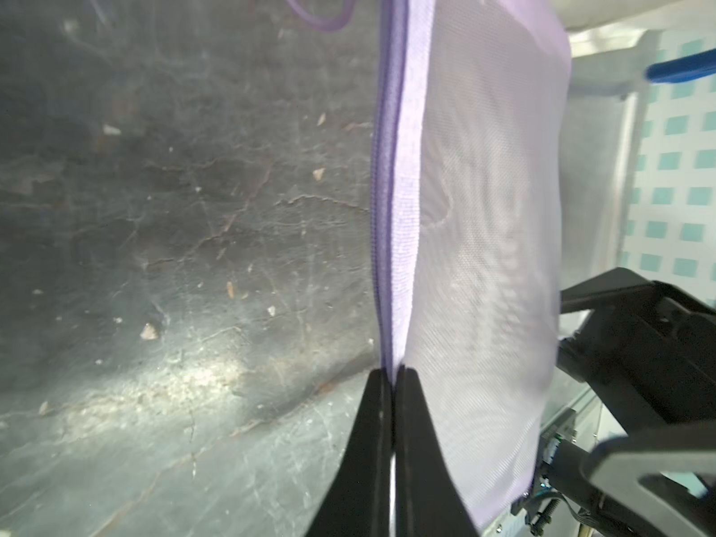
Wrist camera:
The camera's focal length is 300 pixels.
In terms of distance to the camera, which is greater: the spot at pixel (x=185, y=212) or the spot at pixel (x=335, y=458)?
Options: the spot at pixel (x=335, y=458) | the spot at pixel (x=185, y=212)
the spot at pixel (x=335, y=458)

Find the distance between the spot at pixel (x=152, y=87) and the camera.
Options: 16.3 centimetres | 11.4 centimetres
11.4 centimetres

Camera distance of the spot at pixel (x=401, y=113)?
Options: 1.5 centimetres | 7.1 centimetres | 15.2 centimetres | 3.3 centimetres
7.1 centimetres

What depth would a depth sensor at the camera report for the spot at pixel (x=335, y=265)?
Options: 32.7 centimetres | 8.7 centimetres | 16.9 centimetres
16.9 centimetres

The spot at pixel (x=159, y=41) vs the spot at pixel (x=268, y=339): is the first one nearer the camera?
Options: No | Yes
Yes

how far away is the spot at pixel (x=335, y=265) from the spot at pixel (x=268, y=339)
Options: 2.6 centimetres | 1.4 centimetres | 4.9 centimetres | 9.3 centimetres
4.9 centimetres

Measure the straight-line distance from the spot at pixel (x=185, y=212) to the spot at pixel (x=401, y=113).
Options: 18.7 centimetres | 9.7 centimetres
9.7 centimetres

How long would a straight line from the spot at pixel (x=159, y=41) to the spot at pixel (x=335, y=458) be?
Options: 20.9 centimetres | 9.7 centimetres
20.9 centimetres

